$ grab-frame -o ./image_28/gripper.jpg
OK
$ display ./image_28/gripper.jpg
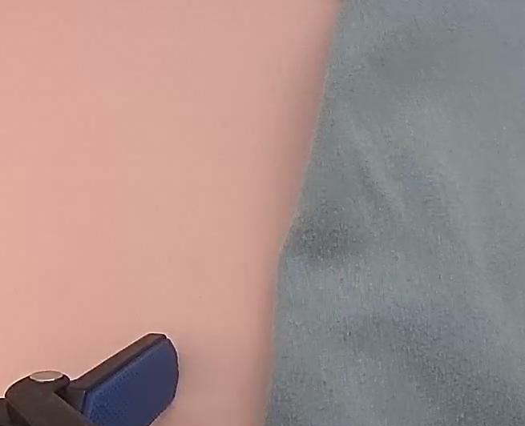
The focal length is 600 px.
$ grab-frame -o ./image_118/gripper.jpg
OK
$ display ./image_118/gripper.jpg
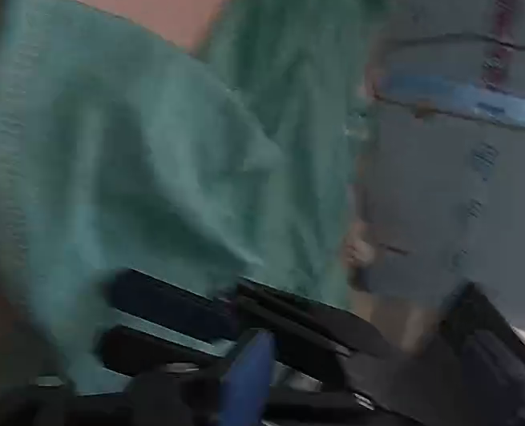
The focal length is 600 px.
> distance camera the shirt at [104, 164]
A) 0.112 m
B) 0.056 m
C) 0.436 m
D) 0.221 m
D)
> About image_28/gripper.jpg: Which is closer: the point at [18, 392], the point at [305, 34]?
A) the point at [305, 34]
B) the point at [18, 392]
B)
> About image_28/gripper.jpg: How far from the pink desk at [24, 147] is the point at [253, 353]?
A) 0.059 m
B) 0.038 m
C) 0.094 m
C)
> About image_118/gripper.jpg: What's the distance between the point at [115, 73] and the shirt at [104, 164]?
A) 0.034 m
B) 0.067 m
A)
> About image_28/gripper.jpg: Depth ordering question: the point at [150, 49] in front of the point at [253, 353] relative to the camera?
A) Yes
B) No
B)
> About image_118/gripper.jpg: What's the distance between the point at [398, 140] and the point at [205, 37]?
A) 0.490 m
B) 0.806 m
A)
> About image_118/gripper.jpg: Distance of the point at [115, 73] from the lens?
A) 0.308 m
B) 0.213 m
B)
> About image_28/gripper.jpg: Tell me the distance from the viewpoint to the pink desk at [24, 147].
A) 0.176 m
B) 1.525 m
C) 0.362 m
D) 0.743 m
A)
